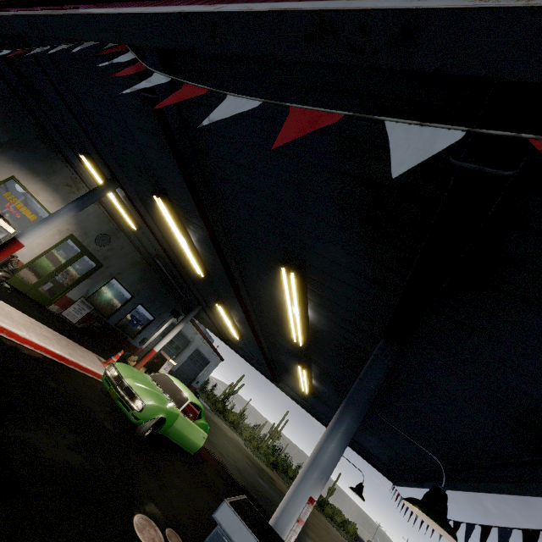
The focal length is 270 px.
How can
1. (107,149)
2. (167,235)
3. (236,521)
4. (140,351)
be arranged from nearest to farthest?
(236,521) → (107,149) → (167,235) → (140,351)

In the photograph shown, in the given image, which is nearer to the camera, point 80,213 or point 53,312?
point 80,213

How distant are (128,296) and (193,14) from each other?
13.5m

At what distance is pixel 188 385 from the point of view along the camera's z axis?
23.4 m

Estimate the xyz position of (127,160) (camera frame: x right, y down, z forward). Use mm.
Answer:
(-3222, -2480, 6082)

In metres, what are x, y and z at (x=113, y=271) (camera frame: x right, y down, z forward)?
(-7.07, 0.02, 12.12)

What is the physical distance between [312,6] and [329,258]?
2.50 meters

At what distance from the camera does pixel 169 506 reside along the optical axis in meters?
5.52

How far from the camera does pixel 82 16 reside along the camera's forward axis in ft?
9.84

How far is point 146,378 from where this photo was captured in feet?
27.1

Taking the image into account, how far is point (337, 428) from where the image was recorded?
309 cm

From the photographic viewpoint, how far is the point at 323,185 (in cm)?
280

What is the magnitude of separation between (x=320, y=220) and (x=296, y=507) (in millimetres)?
3027

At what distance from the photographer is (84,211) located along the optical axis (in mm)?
10141

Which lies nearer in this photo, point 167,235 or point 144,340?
point 167,235

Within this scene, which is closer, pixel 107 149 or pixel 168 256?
pixel 107 149

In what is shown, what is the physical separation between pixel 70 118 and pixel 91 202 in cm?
210

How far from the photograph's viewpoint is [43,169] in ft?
28.5

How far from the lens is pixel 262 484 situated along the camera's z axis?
53.4 feet

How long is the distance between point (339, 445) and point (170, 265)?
32.5 feet

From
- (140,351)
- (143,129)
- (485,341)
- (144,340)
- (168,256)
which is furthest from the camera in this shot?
(140,351)

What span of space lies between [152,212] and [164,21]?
5904 millimetres

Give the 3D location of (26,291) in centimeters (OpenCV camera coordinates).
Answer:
(-895, 76, 993)
